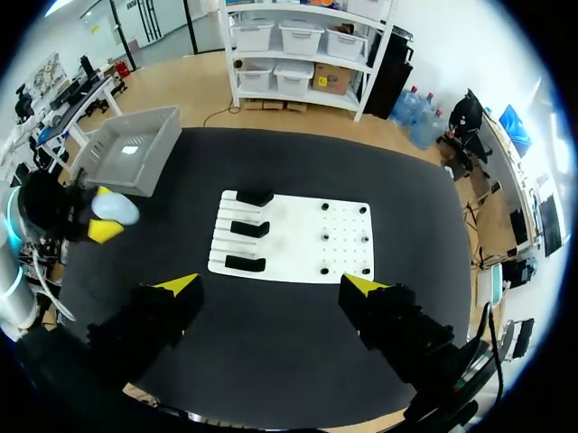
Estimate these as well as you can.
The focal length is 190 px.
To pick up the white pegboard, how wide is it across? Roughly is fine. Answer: 16 cm.
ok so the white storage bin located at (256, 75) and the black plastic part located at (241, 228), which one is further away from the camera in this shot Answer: The white storage bin.
